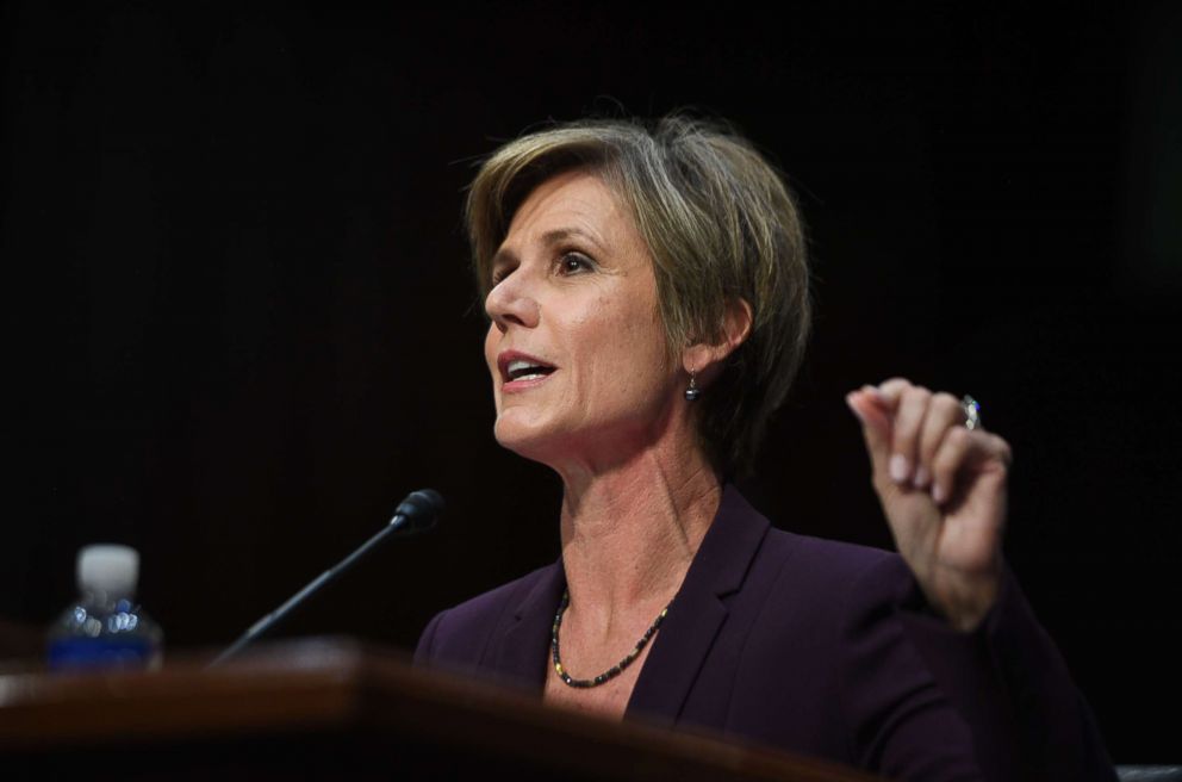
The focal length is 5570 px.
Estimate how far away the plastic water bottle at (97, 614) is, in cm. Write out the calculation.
Opposite edges: (103, 544), (103, 668)
True span ≈ 5.5 cm
Span in the image = 668 - 544 = 124 px
Distance = focal length × true span / span in the image = 5570 × 5.5 / 124 = 247.1 cm
